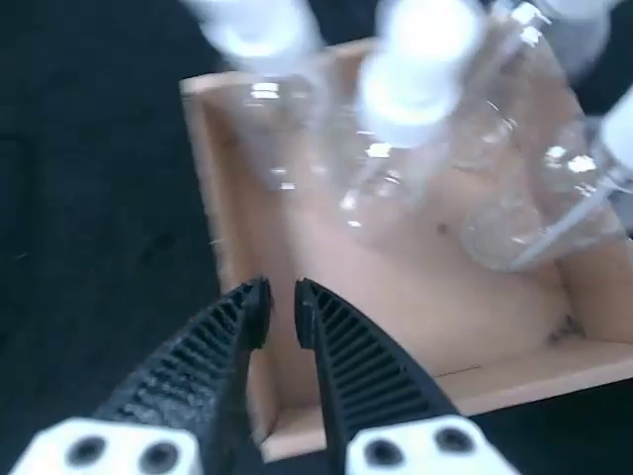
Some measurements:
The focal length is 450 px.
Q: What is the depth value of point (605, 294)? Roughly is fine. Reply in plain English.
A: It's 19 cm away.
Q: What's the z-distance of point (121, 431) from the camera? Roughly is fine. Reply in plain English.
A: Estimated at 8 cm.
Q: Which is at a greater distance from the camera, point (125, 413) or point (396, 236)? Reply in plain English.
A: Probably point (396, 236).
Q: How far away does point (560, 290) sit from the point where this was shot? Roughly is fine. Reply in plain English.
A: The camera is 21 cm from point (560, 290).
